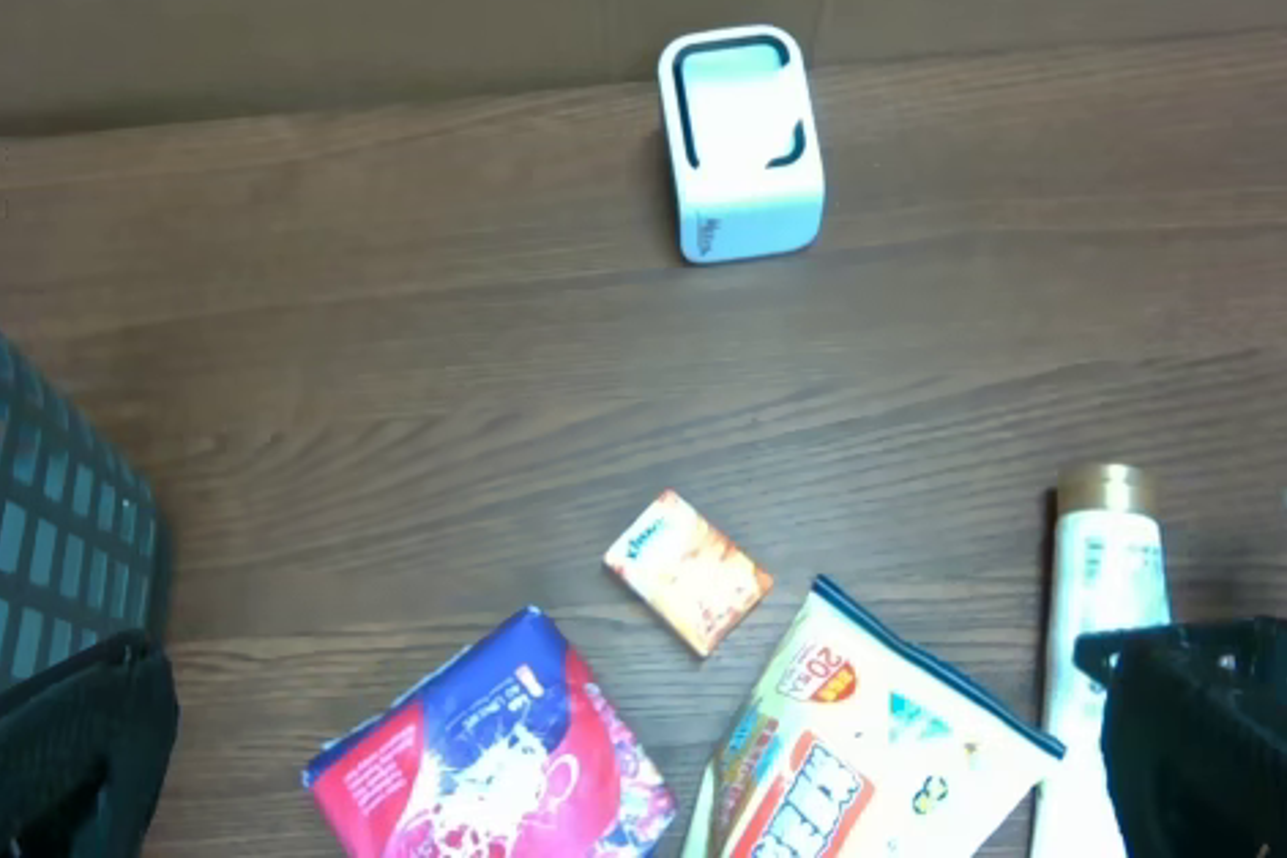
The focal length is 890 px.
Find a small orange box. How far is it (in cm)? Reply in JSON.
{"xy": [687, 569], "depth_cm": 46.8}
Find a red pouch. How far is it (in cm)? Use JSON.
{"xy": [498, 750], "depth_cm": 39.8}
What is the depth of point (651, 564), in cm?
47.3
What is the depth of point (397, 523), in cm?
51.1
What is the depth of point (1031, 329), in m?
0.549
